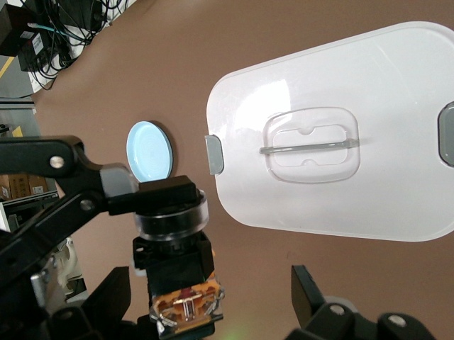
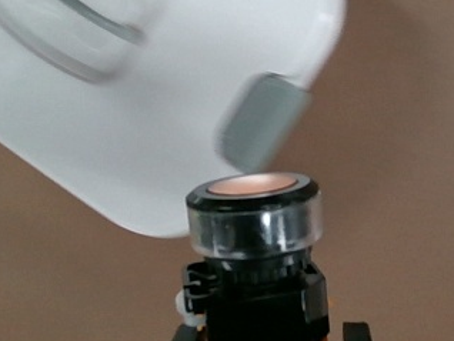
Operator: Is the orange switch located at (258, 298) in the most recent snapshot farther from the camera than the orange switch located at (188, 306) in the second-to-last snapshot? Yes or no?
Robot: No
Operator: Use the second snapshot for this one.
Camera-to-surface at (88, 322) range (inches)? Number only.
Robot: 23.7
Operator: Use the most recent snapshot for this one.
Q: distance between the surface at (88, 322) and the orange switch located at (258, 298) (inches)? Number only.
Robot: 19.9
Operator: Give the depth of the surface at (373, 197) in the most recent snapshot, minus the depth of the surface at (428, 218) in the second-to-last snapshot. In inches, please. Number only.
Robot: 7.8
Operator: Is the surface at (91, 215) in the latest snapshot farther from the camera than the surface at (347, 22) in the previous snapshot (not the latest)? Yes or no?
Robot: Yes
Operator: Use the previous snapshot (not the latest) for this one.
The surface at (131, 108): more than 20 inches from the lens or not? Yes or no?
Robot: Yes
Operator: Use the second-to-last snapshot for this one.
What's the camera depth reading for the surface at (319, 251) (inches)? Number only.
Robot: 21.1
